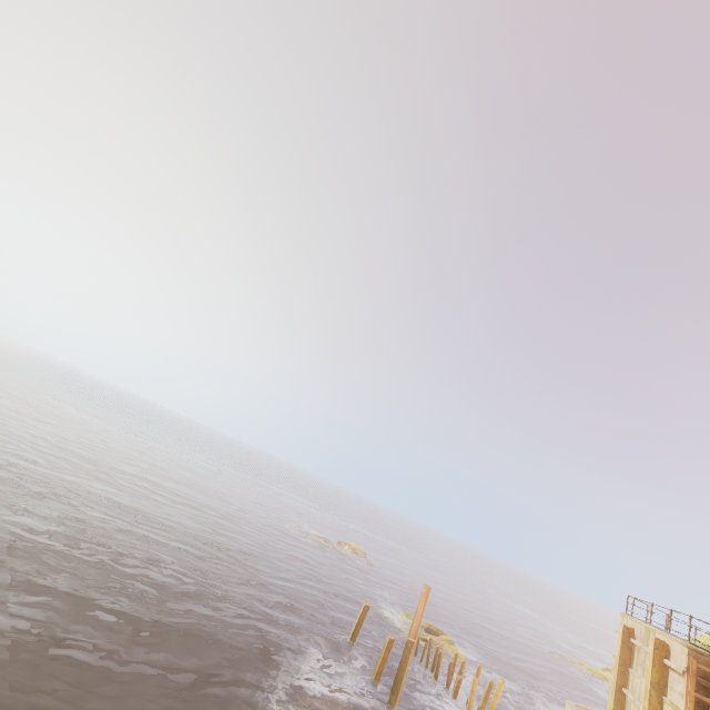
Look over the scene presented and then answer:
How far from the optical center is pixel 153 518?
3130cm

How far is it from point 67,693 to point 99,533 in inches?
581

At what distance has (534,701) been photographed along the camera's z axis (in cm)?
2847

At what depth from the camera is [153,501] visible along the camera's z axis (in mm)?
36375

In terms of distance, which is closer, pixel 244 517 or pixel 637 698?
pixel 637 698

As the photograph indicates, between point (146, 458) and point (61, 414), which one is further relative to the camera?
point (61, 414)

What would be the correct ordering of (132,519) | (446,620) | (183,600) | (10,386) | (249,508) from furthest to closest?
(10,386), (249,508), (446,620), (132,519), (183,600)

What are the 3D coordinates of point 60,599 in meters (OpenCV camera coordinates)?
(-12.80, 10.63, 15.42)

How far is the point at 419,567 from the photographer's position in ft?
253

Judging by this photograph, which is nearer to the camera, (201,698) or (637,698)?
(201,698)

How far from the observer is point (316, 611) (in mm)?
26844

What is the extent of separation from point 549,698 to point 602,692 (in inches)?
698

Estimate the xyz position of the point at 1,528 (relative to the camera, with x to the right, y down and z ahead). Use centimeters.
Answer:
(-1880, 924, 1889)

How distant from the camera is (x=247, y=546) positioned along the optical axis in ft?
117

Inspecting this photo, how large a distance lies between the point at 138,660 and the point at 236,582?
12.4 metres

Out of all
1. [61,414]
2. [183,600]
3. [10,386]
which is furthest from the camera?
[10,386]

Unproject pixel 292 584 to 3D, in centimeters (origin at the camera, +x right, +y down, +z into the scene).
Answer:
(-539, 1969, 3052)

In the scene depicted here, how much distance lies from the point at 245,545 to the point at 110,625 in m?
21.8

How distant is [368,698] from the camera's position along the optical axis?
719 inches

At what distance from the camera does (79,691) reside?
11.5 metres

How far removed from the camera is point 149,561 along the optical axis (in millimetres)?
22703

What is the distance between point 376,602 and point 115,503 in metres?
26.6

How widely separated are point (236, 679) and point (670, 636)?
18333 millimetres
